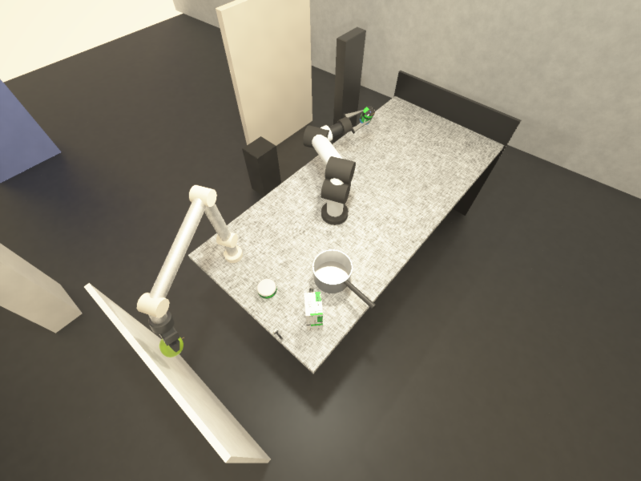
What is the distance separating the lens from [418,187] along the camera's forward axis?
178.0 cm

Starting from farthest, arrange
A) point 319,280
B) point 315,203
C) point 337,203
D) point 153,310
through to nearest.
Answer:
point 315,203, point 337,203, point 319,280, point 153,310

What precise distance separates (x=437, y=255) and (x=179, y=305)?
179.8cm

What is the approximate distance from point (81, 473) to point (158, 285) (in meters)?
1.341

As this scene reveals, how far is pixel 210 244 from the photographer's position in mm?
1567

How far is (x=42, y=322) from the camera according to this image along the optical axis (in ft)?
6.211

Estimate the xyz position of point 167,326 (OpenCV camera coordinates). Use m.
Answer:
(-0.511, 0.287, 1.080)

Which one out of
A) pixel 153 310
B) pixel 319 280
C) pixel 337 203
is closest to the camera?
pixel 153 310

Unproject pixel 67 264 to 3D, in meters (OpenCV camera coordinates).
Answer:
(-1.780, 0.166, 2.283)

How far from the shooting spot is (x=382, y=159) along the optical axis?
1.904 m

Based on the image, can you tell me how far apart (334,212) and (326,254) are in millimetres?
246

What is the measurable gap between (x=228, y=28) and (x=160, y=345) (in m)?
1.899

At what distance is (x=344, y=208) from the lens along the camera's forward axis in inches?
64.84

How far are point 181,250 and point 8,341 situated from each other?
5.894 feet

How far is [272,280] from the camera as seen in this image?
1417 millimetres

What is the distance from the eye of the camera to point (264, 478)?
1595mm

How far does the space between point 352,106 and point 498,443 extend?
8.143 feet

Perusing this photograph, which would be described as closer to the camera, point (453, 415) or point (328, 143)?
point (328, 143)

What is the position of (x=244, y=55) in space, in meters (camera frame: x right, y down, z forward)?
(-0.517, -1.260, 2.212)

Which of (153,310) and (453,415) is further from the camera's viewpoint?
(453,415)

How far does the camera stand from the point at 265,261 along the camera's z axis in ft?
4.957

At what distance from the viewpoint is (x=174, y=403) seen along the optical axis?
1.783 m

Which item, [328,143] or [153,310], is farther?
[328,143]
